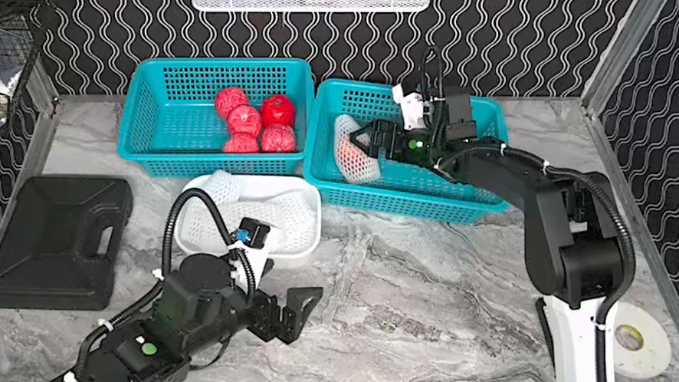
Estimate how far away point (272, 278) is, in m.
0.963
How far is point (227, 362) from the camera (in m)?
0.881
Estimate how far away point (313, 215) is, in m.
0.981
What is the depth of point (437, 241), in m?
1.019
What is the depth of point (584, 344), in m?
0.633
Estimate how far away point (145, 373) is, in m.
0.574
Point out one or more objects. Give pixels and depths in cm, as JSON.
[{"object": "netted apple", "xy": [228, 100], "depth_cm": 113.7}]
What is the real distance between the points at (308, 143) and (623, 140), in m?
0.663
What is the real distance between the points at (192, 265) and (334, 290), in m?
0.386
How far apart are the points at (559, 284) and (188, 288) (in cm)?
39.7
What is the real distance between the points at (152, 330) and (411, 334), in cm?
44.4
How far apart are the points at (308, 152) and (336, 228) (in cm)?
15.1
